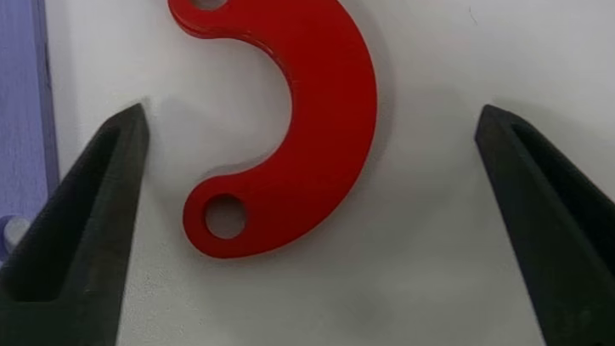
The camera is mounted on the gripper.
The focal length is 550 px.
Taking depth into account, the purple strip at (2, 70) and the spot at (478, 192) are 11.0 cm apart.
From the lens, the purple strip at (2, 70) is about 11.5 cm away.
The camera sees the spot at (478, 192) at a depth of 12.9 cm.
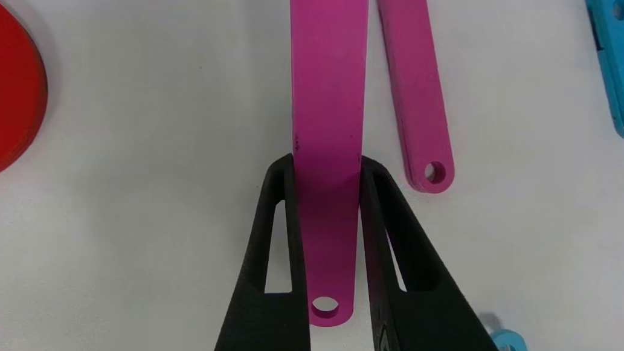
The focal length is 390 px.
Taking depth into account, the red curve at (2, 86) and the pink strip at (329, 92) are 10.6 cm apart.
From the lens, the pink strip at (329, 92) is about 10.6 cm away.
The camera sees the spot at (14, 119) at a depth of 12.2 cm.
